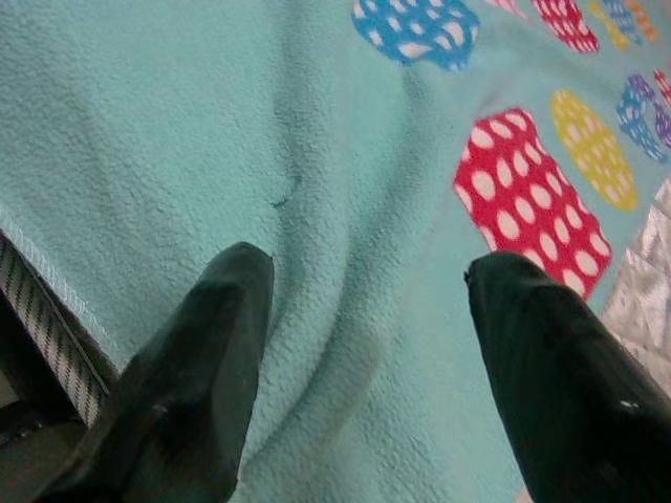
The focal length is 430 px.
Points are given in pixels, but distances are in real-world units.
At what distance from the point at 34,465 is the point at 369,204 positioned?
179 mm

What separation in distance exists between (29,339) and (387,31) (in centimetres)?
23.8

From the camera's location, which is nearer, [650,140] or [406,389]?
[406,389]

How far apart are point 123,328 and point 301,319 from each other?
0.176ft

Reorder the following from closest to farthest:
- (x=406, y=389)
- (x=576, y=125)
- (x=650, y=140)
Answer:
(x=406, y=389) < (x=576, y=125) < (x=650, y=140)

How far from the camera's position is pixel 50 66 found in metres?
0.133

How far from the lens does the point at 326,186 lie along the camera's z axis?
0.528ft

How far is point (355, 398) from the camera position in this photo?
12.8 cm

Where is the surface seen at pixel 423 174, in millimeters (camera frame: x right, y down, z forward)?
(41, -34, 203)

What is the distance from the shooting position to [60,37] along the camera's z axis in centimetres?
13.7

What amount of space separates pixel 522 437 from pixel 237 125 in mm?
134

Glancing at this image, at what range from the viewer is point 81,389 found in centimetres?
16.0

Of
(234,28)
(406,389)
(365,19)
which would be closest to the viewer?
(406,389)

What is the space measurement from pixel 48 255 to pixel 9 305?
52mm

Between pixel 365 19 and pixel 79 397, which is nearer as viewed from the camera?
pixel 79 397

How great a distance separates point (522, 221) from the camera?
10.61 inches

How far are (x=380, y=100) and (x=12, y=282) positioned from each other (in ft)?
0.575

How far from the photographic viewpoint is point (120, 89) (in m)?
0.139

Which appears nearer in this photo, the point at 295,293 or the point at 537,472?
the point at 537,472

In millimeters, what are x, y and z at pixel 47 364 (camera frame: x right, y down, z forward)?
(-109, 44, 160)

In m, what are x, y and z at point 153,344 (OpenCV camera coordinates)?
(-0.028, 0.015, 0.065)

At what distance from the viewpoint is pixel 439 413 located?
0.156 meters

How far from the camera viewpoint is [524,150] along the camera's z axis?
0.309m
